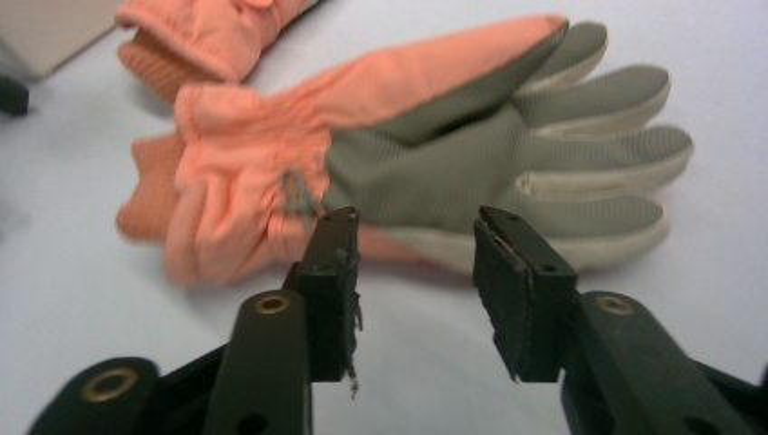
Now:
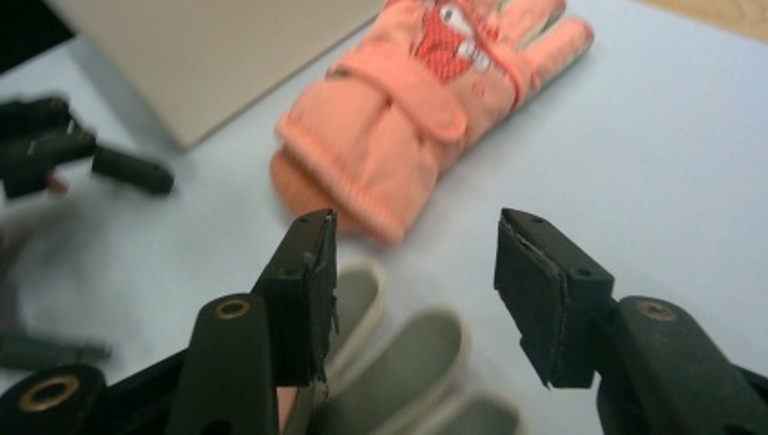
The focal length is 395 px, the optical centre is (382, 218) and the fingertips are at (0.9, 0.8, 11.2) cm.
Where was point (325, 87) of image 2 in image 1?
out of view
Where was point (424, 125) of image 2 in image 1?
out of view
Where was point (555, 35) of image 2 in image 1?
out of view
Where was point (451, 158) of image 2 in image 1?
[270, 27]
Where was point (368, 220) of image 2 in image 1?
[203, 65]
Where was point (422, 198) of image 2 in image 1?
[250, 54]
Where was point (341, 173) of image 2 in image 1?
[173, 30]
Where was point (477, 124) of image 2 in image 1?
[286, 1]
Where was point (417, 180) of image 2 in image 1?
[241, 37]
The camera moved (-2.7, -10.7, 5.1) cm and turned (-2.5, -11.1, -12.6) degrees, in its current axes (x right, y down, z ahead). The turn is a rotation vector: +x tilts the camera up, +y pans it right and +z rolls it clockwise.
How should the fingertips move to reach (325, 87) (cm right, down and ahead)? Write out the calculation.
Same point in image 1: out of view, so can't triangulate
Depth by eye ≈ 18.0 cm
Right of the camera = (x − centre x) × depth / focal length = (325 − 382) × 18.0 / 395 = -2.6 cm
Down from the camera = (y − centre y) × depth / focal length = (87 − 218) × 18.0 / 395 = -6.0 cm
From the fingertips = (right, down, depth) − fingertips = (-2.6, -6.0, 18.0) − (0.9, 0.8, 11.2) = (-3.5, -6.8, 6.8) cm
If I closed now, would that point be between the fingertips? no
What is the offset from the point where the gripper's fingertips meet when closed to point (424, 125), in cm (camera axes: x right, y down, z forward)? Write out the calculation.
Same point in image 1: out of view, so can't triangulate
Depth by eye ≈ 17.7 cm
Right of the camera = (x − centre x) × depth / focal length = (424 − 382) × 17.7 / 395 = 1.9 cm
Down from the camera = (y − centre y) × depth / focal length = (125 − 218) × 17.7 / 395 = -4.2 cm
From the fingertips = (right, down, depth) − fingertips = (1.9, -4.2, 17.7) − (0.9, 0.8, 11.2) = (1.0, -5.0, 6.5) cm
If I closed now, would that point be between the fingertips? no
